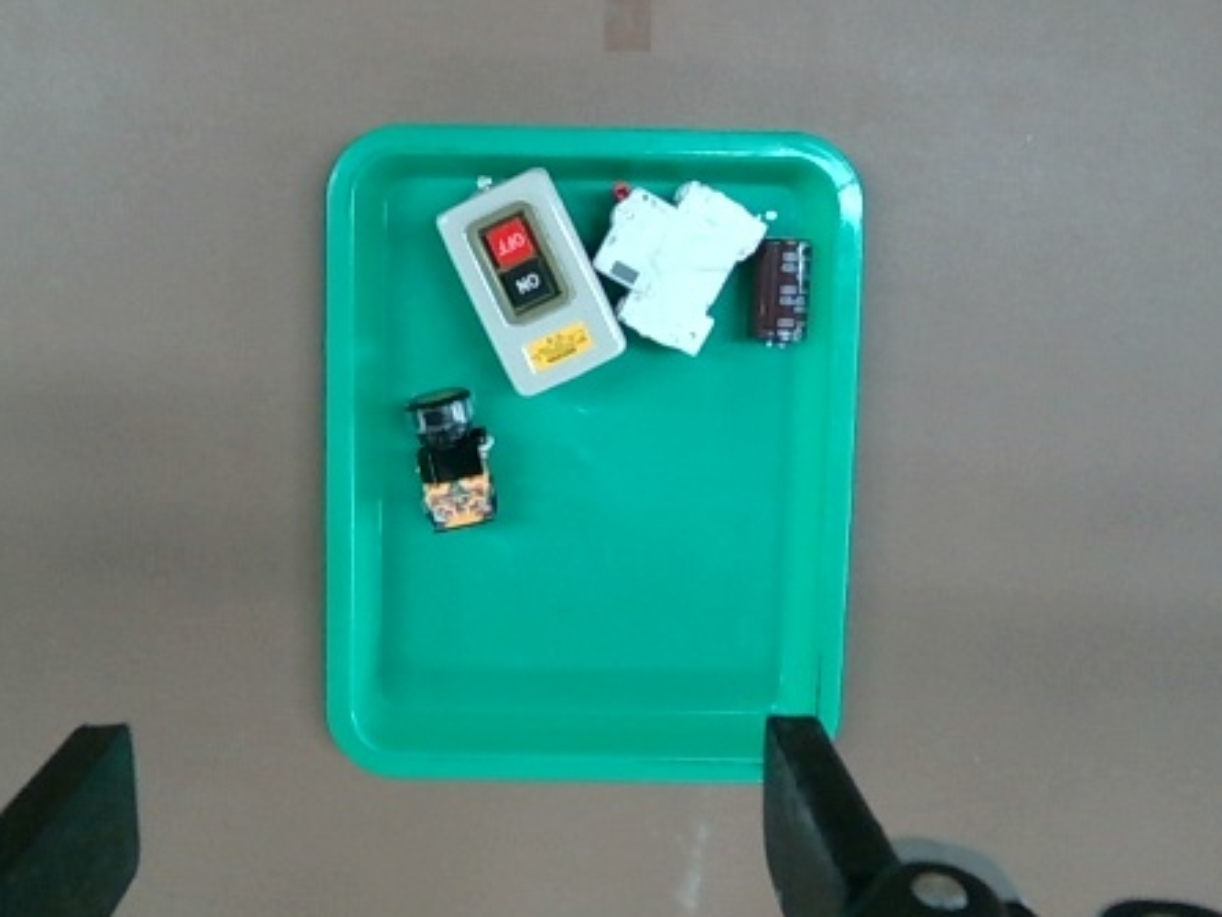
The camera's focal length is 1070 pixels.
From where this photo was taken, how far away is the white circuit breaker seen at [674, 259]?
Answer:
0.514 m
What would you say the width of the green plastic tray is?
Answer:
0.262 m
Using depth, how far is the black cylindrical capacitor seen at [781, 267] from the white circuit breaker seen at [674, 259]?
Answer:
0.054 m
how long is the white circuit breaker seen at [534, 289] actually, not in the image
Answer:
0.098 m
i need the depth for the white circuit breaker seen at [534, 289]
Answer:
0.498 m
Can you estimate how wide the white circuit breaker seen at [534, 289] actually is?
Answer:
0.056 m
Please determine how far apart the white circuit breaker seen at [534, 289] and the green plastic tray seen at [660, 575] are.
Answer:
0.176 m
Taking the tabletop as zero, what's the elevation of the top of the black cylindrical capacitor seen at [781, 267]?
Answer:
0.029 m
